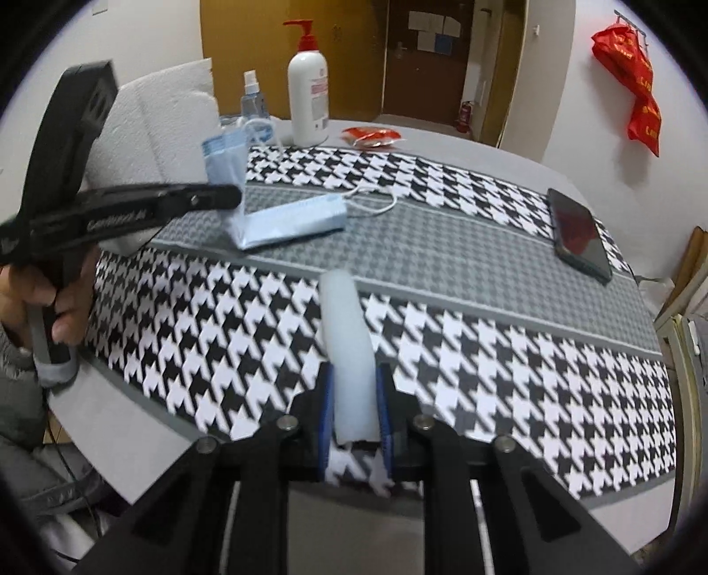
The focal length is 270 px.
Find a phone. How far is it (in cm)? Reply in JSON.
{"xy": [579, 242], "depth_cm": 21.1}
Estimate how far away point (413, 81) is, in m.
2.632
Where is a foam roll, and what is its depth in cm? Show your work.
Position in the image: (348, 340)
Endpoints: (329, 359), (373, 353)
Apparent size = sqrt((373 - 329)^2 + (359 - 353)^2) = 44 px
True size: about 2.1 cm
Distance = focal length * true size / apparent size = 270 * 2.1 / 44 = 12.9 cm
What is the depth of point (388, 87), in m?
2.793
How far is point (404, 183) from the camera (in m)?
0.271
